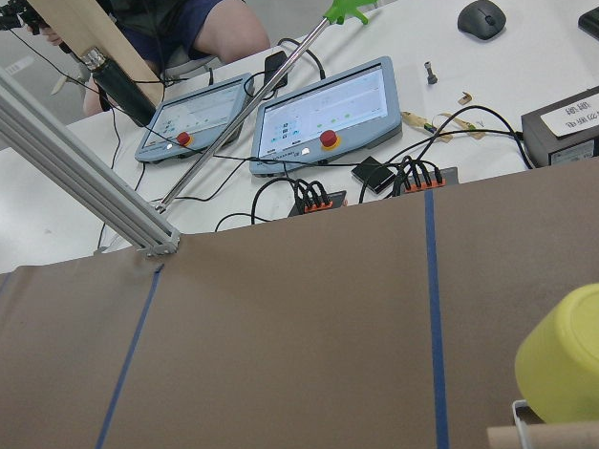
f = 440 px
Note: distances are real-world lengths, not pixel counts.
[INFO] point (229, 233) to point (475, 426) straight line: 40.1 cm
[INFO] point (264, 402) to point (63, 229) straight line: 84.1 cm
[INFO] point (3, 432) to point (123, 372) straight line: 20.4 cm
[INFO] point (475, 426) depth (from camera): 36.7 cm
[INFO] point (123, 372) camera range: 57.7 cm
